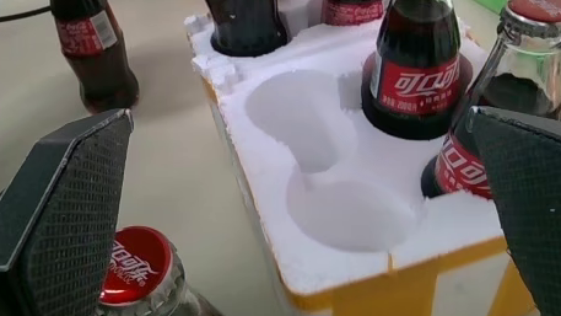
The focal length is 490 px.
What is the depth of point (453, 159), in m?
0.238
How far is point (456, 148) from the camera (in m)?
0.235
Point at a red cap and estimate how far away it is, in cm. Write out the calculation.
Location: (140, 264)
Endpoints: (129, 302), (149, 228)
Span in pixels = sqrt((149 - 129)**2 + (302 - 228)**2) = 77 px
Physical span ~ 2.2 cm
Depth = focal length * physical span / span in pixels = 490 * 2.2 / 77 = 14.0 cm
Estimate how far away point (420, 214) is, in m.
0.227
